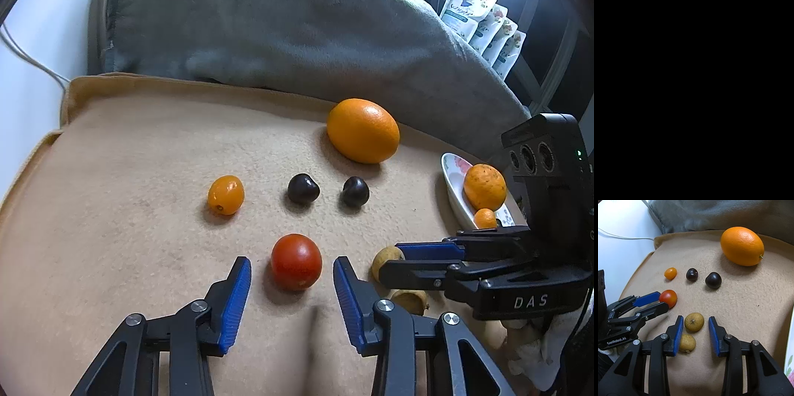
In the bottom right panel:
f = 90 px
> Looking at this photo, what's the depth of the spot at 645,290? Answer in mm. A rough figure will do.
226
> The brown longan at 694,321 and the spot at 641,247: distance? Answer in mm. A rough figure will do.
354
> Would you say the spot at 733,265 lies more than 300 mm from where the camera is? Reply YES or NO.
NO
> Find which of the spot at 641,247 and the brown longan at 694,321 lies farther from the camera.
spot at 641,247
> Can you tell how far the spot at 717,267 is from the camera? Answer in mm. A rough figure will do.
157
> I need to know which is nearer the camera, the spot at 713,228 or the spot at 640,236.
spot at 713,228
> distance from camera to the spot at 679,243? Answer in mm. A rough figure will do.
252
